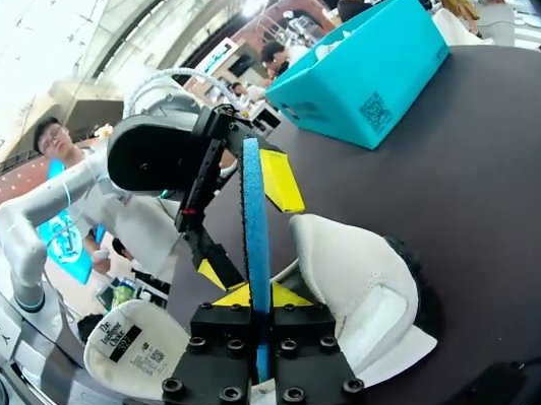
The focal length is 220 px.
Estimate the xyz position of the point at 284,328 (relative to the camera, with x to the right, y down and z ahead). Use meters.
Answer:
(0.005, 0.043, 0.064)

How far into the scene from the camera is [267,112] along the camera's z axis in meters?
2.456

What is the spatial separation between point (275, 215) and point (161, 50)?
7.245 metres

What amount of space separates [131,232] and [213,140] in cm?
87.5

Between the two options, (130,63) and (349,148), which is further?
(130,63)

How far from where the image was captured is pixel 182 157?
0.588 feet

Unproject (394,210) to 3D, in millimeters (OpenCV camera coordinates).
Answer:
(125, 8, 192)

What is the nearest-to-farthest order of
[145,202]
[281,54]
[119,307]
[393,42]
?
[119,307], [393,42], [145,202], [281,54]

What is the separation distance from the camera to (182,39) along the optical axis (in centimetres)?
483.7

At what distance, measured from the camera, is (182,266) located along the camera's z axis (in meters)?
0.652

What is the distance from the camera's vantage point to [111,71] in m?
3.978

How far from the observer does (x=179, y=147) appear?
0.172 meters

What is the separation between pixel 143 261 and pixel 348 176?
95.1 cm

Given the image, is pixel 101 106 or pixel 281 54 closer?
pixel 281 54

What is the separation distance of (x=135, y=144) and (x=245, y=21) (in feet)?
24.093

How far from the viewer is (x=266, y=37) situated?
502.4 cm

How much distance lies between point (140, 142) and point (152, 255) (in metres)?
0.870

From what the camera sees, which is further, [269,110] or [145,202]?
[269,110]

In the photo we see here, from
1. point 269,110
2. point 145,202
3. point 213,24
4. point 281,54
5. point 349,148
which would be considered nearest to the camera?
point 349,148

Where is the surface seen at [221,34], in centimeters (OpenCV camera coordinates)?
(-152.6, -542.5, 515.7)

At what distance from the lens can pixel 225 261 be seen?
17.9 centimetres

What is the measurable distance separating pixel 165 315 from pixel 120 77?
23.540ft

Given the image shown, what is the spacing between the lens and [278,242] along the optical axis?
1.053 feet
